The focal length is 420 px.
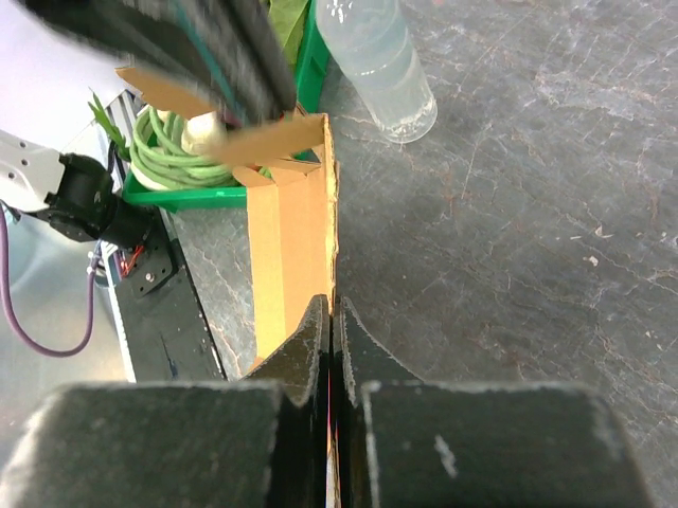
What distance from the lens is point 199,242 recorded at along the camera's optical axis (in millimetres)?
526

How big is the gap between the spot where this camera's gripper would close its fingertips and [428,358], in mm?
236

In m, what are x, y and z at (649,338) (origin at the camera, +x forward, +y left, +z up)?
(0.296, -0.226, -0.060)

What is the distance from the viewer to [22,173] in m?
0.403

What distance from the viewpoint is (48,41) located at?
2.000ft

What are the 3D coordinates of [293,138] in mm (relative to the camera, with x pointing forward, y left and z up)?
(134, 14, 38)

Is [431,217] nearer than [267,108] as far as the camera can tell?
No

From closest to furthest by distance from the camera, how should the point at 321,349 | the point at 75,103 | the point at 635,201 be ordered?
the point at 321,349 < the point at 635,201 < the point at 75,103

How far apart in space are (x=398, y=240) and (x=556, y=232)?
0.138 metres

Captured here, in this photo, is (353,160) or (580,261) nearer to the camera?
(580,261)

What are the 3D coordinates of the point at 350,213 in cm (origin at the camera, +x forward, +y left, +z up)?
(44.1, -1.4, 4.4)

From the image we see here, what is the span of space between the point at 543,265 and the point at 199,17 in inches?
12.73

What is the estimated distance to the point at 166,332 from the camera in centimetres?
49.9

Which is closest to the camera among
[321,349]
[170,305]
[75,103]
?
[321,349]

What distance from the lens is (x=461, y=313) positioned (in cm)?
35.8

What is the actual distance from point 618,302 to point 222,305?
1.257ft

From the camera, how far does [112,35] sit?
12.2cm

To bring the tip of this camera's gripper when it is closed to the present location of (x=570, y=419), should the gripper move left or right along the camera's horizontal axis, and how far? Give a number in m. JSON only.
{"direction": "right", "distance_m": 0.020}

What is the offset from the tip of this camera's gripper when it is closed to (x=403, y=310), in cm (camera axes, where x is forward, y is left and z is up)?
(23.3, -6.3, -3.3)

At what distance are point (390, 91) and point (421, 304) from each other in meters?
0.191

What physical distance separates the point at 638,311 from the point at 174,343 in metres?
0.460

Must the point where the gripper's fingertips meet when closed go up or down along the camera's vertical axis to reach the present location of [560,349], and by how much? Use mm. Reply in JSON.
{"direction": "down", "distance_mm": 55}

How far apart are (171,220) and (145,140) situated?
0.118m

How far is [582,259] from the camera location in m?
0.331

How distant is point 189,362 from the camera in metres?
0.470

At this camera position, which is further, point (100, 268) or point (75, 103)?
point (75, 103)

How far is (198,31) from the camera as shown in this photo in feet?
0.336
